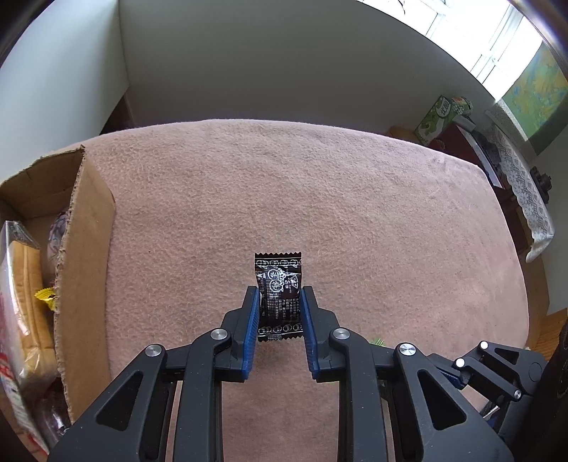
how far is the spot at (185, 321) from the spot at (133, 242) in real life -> approximately 0.072 metres
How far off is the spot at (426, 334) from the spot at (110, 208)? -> approximately 0.291 metres
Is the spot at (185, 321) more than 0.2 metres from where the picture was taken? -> no
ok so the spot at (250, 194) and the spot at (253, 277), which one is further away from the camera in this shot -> the spot at (250, 194)
